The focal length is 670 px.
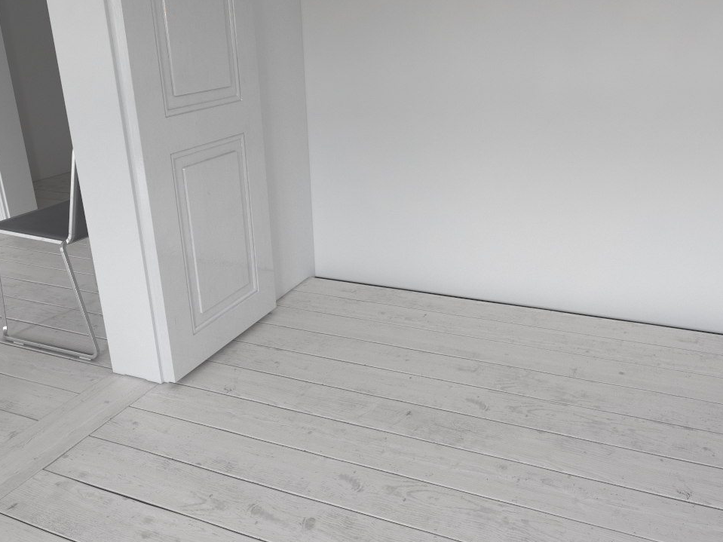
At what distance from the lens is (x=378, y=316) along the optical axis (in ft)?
9.03

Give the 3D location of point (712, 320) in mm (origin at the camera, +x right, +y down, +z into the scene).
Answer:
(1346, 191, 2577)

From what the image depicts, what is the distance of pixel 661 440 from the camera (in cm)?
191

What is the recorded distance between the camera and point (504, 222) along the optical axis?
278 centimetres

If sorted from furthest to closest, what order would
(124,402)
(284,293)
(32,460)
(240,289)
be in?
(284,293) > (240,289) > (124,402) > (32,460)

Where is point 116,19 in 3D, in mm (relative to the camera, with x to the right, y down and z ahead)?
(-677, -693, 1838)

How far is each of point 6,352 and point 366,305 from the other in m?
1.42

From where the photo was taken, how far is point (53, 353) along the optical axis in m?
2.51

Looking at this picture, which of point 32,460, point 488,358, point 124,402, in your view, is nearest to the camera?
point 32,460

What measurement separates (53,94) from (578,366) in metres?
4.75

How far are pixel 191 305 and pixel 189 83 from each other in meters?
0.73

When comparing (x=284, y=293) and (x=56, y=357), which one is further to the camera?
(x=284, y=293)

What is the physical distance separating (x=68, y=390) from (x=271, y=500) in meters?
0.95

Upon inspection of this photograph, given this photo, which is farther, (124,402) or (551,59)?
(551,59)

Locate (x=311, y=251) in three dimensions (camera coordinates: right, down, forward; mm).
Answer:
(-237, -93, 3185)

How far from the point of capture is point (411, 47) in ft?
8.82

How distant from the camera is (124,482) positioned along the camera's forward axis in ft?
5.91

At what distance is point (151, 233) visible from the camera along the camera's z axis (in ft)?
6.74

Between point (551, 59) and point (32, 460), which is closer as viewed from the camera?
point (32, 460)

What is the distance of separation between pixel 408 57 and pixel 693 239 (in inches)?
51.3

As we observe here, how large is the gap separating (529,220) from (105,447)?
1.79 m

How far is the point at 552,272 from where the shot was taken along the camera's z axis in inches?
109

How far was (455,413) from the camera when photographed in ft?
6.79
